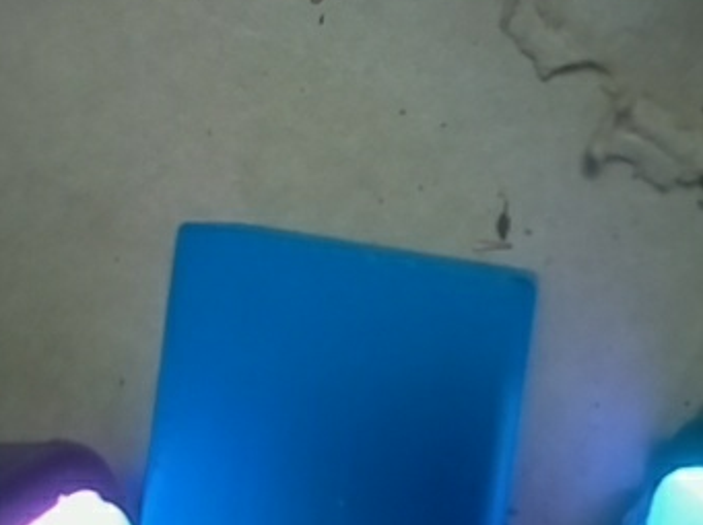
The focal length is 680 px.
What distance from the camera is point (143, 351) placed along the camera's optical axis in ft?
0.222

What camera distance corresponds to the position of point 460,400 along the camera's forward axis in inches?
2.55

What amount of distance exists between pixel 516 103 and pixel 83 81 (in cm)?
4.4

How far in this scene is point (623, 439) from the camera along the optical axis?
0.212ft

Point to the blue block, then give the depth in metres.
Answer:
(332, 480), 0.066 metres

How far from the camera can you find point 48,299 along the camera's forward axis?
6.8 cm

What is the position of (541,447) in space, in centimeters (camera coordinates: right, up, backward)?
(1.8, -1.8, -6.5)

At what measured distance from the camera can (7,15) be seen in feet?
0.228

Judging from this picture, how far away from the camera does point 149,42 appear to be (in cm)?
6.8

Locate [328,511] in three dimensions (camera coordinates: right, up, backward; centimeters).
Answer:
(-0.2, -2.4, -6.6)

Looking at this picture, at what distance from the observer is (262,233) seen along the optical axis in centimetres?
6.7

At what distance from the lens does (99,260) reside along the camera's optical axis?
0.068 metres

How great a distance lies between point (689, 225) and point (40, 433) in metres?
0.067
